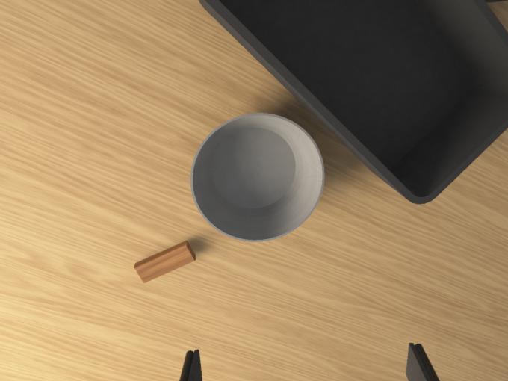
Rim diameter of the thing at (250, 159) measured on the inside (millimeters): 110 millimetres
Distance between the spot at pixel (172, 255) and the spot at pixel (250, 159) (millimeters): 116 millimetres
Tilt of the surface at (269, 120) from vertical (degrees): 25°
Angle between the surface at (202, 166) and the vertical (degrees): 25°
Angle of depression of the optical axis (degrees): 70°
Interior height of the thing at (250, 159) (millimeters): 35 millimetres
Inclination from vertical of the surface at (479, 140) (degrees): 1°
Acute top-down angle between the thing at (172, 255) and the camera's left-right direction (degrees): 23°
